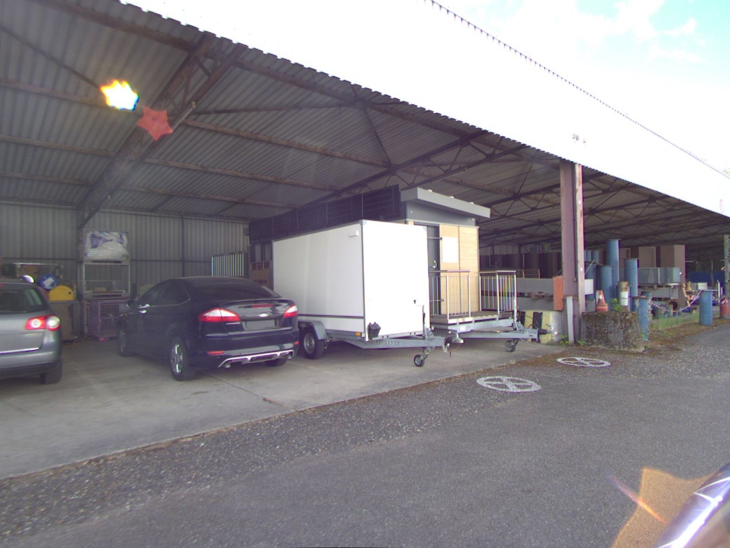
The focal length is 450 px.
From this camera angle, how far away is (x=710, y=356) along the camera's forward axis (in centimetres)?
849

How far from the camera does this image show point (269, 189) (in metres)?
16.3

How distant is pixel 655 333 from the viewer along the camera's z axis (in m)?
11.6

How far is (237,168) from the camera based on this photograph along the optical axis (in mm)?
13807

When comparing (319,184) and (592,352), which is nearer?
(592,352)

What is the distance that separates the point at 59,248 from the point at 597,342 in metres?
16.8

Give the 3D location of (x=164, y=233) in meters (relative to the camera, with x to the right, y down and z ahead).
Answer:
(-8.14, -1.60, 17.92)

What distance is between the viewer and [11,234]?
14.6 metres

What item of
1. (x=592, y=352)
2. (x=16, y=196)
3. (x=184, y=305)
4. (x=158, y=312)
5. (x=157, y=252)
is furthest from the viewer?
(x=157, y=252)

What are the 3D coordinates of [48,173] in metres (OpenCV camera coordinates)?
(-9.26, -2.81, 12.76)

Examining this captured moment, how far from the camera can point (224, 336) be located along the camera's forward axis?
6.05 m

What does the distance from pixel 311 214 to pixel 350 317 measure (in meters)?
5.12

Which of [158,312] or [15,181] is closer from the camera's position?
[158,312]

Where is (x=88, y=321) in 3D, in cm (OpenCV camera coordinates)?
(-699, 116, 1113)

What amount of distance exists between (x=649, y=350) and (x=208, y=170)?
11.9 metres

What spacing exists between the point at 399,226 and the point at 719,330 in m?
10.1

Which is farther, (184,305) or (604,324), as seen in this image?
(604,324)

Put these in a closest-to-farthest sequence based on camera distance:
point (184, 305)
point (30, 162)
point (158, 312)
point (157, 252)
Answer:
point (184, 305)
point (158, 312)
point (30, 162)
point (157, 252)

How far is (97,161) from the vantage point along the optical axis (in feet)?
40.1

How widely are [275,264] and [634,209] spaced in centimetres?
2460

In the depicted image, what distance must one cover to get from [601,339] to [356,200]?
5.94 meters

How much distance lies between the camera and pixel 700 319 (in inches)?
602

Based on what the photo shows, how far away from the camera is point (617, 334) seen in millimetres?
9264
